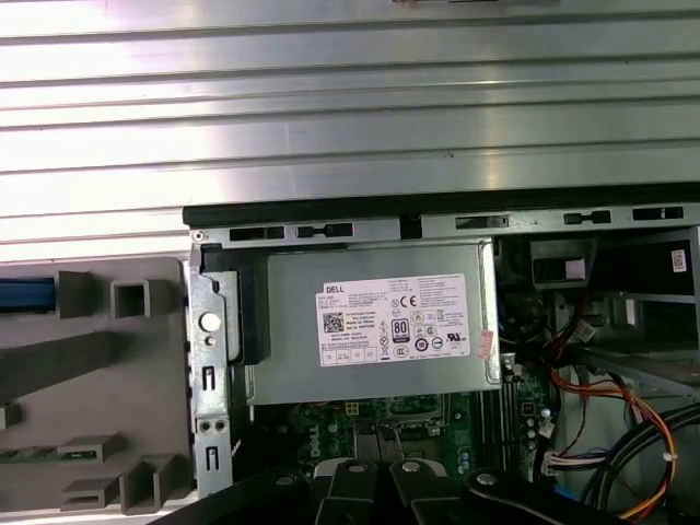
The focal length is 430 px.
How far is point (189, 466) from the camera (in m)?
0.37
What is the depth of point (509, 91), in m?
0.39
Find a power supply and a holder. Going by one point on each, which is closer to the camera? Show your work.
Power supply: at (378, 324), depth ≈ 22.2 cm
Holder: at (100, 361), depth ≈ 35.6 cm
Comparison: 22.2 < 35.6
Answer: power supply
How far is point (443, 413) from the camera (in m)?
0.35
